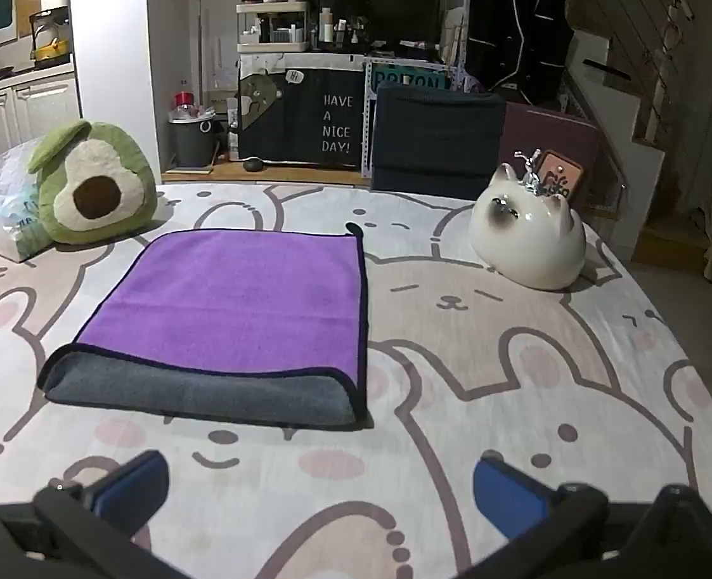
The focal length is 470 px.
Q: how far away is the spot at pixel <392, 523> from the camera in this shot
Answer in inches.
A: 11.9 in.
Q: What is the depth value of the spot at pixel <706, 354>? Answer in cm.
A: Roughly 175.8 cm from the viewpoint.
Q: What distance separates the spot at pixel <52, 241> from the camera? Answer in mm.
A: I'd say 615 mm.
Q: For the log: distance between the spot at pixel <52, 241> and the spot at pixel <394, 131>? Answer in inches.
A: I'd say 38.9 in.
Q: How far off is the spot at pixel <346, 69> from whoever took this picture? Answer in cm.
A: That's 207.8 cm.
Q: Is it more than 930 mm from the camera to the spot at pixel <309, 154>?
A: Yep.
